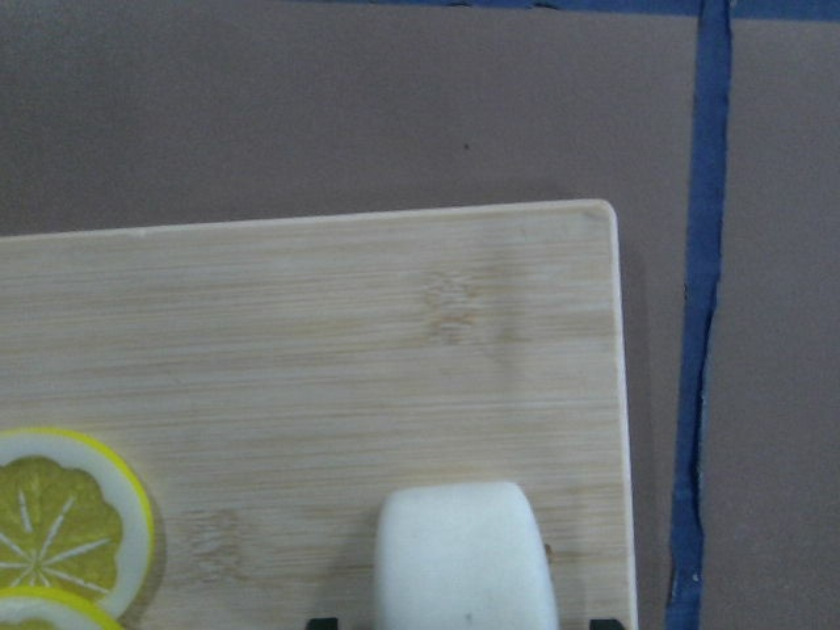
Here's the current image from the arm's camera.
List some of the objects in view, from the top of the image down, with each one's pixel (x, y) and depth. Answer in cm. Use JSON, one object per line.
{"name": "wooden cutting board", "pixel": [268, 385], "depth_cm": 15.3}
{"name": "yellow lemon slice", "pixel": [75, 519], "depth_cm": 15.1}
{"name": "white plastic object", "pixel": [469, 555], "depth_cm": 12.1}

